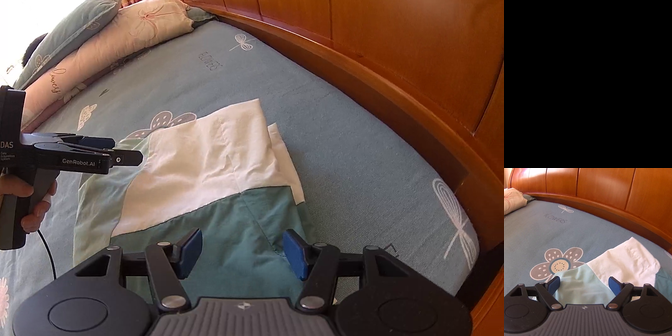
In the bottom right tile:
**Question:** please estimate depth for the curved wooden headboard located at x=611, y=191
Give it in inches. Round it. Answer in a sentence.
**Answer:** The curved wooden headboard located at x=611, y=191 sits 15 inches from the camera.

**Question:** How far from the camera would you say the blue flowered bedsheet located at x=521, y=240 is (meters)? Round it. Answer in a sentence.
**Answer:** The depth of the blue flowered bedsheet located at x=521, y=240 is 0.31 meters.

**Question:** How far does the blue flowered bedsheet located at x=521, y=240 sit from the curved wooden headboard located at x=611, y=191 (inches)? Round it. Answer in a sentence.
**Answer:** Taking depth into account, the curved wooden headboard located at x=611, y=191 and the blue flowered bedsheet located at x=521, y=240 are 17 inches apart.

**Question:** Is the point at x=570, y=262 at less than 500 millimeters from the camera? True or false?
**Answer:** true

